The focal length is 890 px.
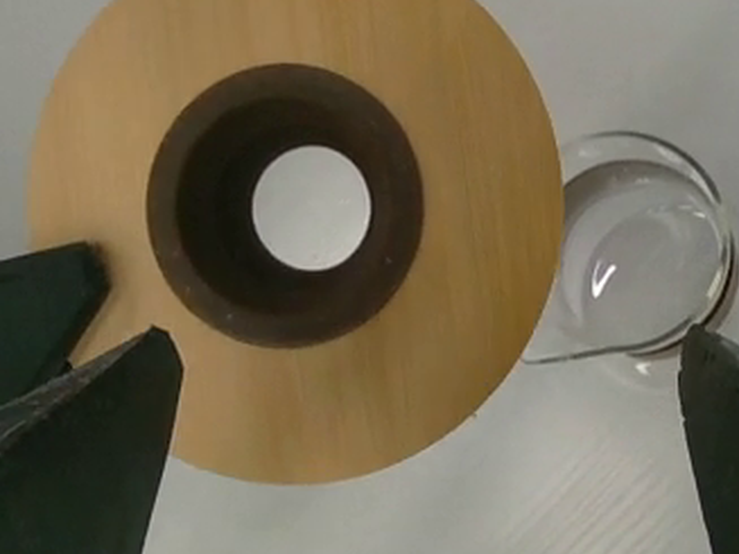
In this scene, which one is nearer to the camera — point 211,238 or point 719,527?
point 719,527

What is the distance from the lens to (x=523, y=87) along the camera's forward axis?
177mm

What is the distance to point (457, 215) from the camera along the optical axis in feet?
0.60

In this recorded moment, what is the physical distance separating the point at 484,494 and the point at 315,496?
3.57 inches

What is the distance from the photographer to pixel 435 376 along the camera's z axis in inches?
7.39

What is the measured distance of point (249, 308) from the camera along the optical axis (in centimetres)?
19.7

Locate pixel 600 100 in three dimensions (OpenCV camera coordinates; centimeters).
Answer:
(11.3, -8.6, 42.0)

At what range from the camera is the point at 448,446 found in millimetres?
429

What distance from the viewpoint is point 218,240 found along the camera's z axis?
0.675ft

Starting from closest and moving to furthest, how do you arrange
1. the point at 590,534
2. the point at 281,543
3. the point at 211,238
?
the point at 211,238 → the point at 590,534 → the point at 281,543

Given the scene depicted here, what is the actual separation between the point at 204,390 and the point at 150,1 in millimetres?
83

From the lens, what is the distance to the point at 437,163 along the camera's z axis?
0.18m

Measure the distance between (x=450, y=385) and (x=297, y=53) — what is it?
0.08 meters

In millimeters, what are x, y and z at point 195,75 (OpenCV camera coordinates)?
(-36, -42, 185)

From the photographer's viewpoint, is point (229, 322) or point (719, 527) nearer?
point (719, 527)

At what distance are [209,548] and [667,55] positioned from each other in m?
0.34

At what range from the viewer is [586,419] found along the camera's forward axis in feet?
1.31

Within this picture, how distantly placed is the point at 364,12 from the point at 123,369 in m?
0.09

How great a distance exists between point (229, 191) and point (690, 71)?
10.96 inches

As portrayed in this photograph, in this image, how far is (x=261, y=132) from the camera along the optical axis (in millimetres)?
200

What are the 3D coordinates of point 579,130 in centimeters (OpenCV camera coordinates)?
(10.3, -7.2, 42.3)

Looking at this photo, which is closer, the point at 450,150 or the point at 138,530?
the point at 138,530

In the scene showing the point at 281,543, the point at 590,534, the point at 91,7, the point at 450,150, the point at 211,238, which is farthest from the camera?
the point at 91,7
